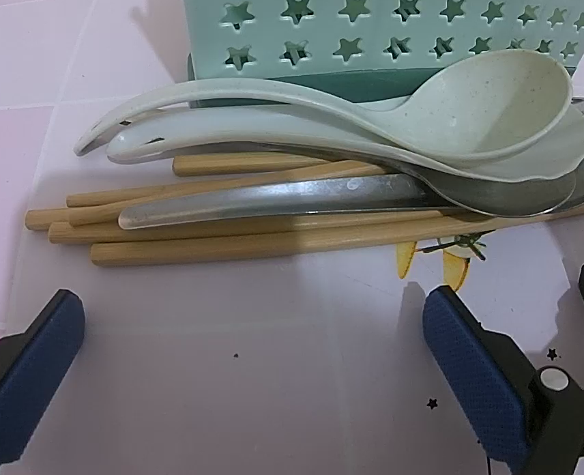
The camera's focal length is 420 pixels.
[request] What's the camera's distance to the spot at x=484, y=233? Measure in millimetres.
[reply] Roughly 150 mm.
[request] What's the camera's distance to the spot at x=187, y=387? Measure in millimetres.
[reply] Roughly 121 mm.
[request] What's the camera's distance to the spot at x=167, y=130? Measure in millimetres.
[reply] Roughly 143 mm.
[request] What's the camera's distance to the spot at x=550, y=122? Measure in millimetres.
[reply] Roughly 120 mm.
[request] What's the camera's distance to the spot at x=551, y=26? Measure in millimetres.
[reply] Roughly 143 mm.
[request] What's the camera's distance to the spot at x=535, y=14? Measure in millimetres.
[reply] Roughly 136 mm.
